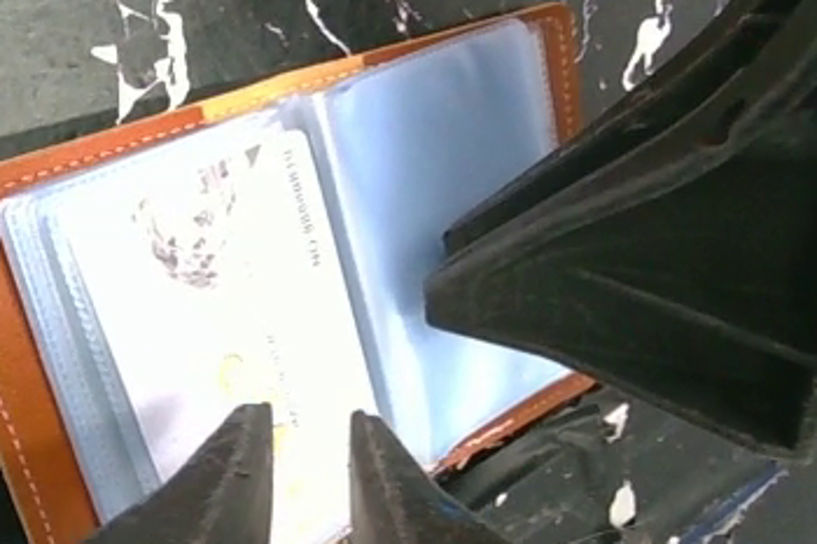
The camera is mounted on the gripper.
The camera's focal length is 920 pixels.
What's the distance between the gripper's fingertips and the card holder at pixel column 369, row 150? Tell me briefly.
7.5 cm, roughly.
